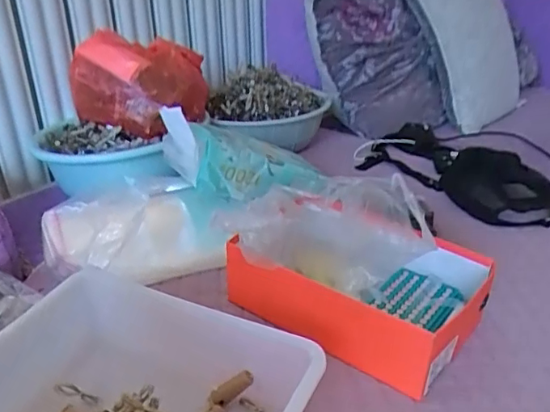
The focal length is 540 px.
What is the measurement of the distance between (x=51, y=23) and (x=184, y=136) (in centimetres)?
50.5

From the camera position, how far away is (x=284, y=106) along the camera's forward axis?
1.165 metres

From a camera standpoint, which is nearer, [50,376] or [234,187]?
[50,376]

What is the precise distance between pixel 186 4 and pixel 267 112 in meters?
0.490

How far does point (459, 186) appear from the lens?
3.345ft

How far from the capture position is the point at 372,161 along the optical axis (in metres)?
1.153

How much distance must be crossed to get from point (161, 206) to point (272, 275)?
286 mm

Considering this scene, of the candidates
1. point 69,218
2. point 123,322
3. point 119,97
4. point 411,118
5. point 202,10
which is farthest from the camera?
point 202,10

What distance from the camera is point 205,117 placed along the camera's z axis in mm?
1091

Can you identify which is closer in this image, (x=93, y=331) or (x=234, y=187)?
(x=93, y=331)

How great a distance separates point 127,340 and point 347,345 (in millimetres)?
267

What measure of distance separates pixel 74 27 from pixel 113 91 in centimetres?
25.7

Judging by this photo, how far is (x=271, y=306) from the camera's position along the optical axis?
0.724m

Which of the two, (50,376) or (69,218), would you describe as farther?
(69,218)

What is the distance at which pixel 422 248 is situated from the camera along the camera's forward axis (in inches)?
26.26

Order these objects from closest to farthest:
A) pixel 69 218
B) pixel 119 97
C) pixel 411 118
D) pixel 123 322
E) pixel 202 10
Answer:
pixel 123 322 < pixel 69 218 < pixel 119 97 < pixel 411 118 < pixel 202 10

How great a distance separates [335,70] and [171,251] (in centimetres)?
63.8

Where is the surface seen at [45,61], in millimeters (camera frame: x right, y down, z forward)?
(-482, -304, 1120)

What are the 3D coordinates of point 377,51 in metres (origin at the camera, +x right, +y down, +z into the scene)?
(0.228, -0.346, 1.218)

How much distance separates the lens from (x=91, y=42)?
103.6 centimetres

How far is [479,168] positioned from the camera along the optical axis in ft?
3.211

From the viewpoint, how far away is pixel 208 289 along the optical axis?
2.597 ft

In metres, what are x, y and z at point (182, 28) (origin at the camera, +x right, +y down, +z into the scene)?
(-0.243, -0.465, 1.409)
